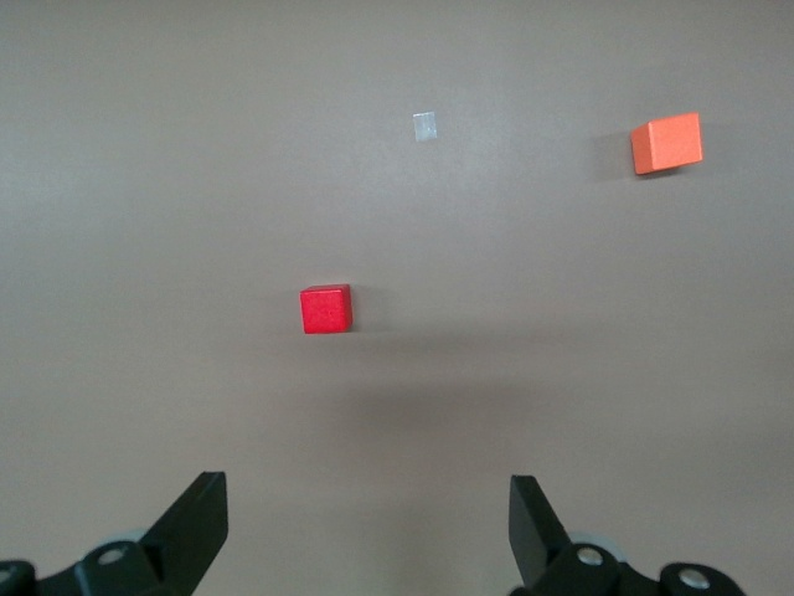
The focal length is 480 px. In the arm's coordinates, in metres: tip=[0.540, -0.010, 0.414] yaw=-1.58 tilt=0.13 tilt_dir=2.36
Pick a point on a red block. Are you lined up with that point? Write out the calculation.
Red block: pixel (325, 309)
Where the gripper would land: (425, 290)
Gap right in the picture ≈ -0.110 m
Gap up in the picture ≈ -0.013 m
Picture right, in the arm's axes = (cos(yaw), sin(yaw)) = (cos(-1.58), sin(-1.58)) = (-0.009, -1.000)
Picture up, in the arm's axes = (-sin(yaw), cos(yaw)) = (1.000, -0.009)
Move = gap right × picture right + gap up × picture up = -0.110 × (-0.009, -1.000) + (-0.013) × (1.000, -0.009) = (-0.012, 0.110) m
New position = tip + move = (0.540, -0.010) + (-0.012, 0.110) = (0.528, 0.100) m
Length of the move = √((-0.012)² + 0.110²) = 0.111 m
Lined up (within 0.02 m)? 0.111 ≥ 0.02, so no
